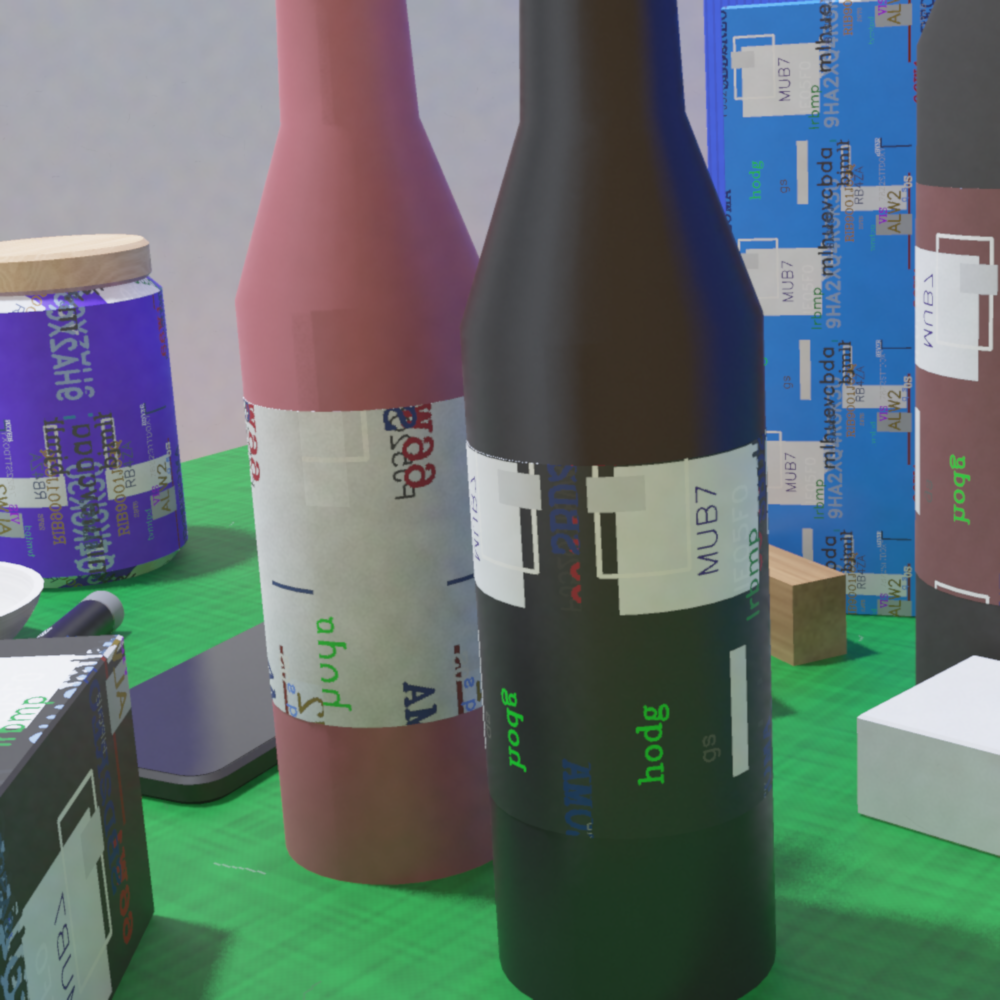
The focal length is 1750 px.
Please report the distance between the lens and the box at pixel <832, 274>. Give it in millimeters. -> It's roughly 565 mm from the lens.
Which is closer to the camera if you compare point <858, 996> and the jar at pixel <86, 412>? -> Point <858, 996>, by the look of it.
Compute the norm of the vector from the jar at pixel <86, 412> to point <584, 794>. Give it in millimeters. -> It's about 372 mm.
